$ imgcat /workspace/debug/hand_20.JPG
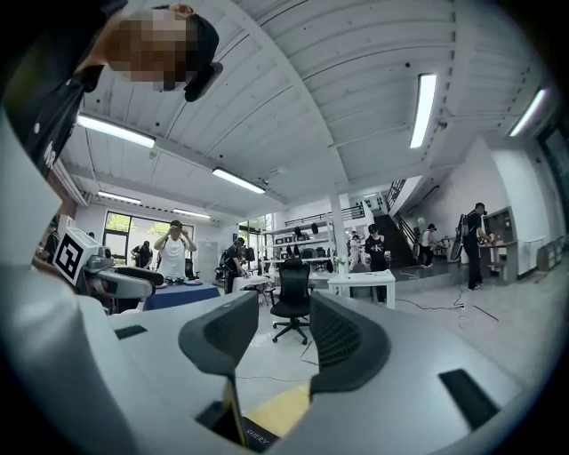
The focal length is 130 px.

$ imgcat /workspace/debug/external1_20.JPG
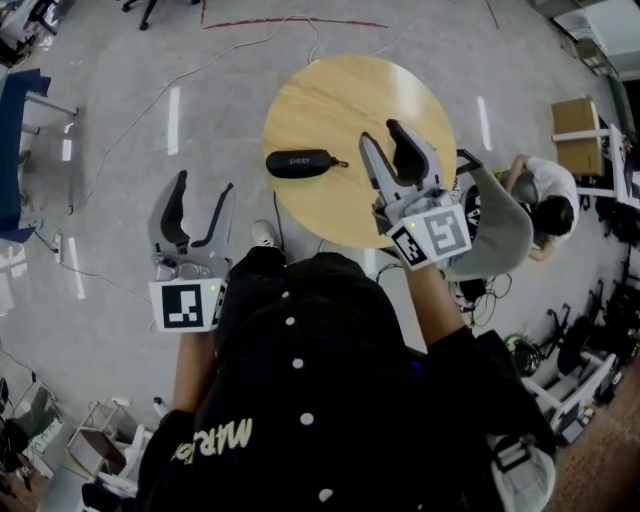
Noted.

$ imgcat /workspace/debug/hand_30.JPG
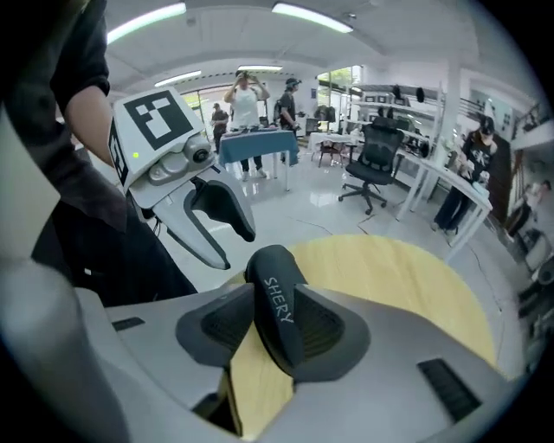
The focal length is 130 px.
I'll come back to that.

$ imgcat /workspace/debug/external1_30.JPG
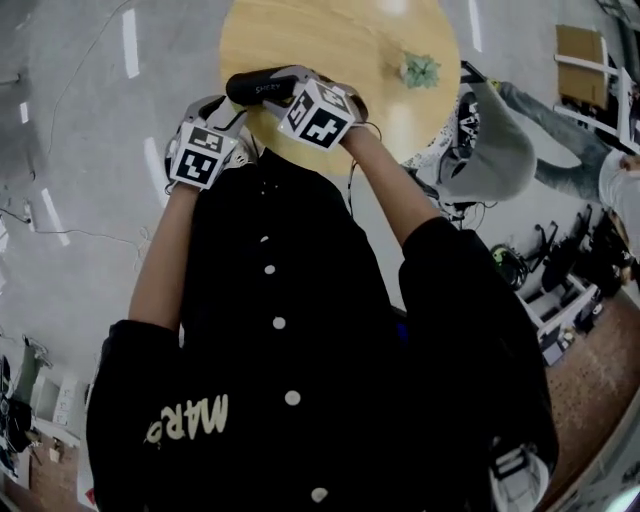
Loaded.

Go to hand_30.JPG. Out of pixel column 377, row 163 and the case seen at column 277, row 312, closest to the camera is the case seen at column 277, row 312.
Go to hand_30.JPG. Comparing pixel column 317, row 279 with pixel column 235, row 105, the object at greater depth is pixel column 235, row 105.
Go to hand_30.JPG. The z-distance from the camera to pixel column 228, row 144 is 4 ft.
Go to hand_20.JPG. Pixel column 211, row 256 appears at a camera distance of 17 ft.
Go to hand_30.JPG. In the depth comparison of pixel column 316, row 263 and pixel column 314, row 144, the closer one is pixel column 316, row 263.
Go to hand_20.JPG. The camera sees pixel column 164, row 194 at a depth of 9 ft.
